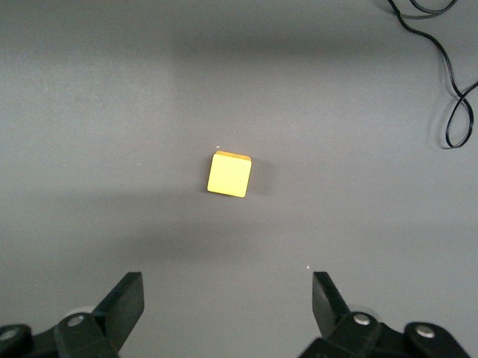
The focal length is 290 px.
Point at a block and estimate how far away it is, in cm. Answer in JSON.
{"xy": [229, 168], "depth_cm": 37.0}
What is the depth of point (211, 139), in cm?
41.4
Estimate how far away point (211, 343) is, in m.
0.48
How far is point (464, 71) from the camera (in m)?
0.40
